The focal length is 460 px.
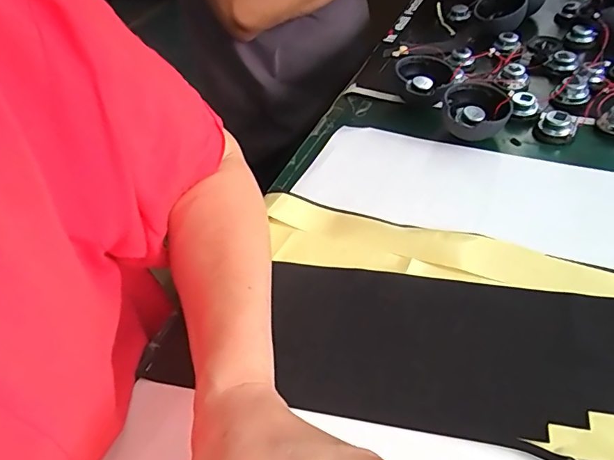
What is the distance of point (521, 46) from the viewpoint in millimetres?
540

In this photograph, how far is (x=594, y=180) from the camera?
15.53 inches

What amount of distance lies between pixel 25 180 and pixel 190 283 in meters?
0.116

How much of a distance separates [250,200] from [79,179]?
0.393ft

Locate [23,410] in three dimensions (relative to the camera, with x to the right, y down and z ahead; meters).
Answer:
(-0.109, 0.069, 0.181)

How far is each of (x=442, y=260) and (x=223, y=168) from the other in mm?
174

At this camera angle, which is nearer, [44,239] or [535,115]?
[44,239]

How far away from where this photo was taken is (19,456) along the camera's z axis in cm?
18.3

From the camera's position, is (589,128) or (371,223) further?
(589,128)

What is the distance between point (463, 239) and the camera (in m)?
0.337

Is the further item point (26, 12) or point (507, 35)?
point (507, 35)

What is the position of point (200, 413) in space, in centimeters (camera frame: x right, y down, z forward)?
(-4.6, 8.0, 20.4)

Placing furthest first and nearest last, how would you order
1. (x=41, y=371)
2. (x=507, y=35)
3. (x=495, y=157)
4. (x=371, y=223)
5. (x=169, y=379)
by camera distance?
(x=507, y=35)
(x=495, y=157)
(x=371, y=223)
(x=169, y=379)
(x=41, y=371)

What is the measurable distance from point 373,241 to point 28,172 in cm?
23.6

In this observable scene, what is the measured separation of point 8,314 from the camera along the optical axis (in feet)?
0.588

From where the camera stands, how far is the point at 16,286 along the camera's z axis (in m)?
0.185

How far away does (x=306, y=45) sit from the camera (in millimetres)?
701

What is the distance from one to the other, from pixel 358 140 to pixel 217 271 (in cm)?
24.4

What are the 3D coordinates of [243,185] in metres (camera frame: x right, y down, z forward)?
(-0.046, -0.033, 0.344)

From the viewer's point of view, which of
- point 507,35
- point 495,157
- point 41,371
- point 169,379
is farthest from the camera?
point 507,35

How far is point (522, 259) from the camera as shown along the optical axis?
32.2cm

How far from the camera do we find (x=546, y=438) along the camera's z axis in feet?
0.780

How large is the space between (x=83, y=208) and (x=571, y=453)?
28.3 cm
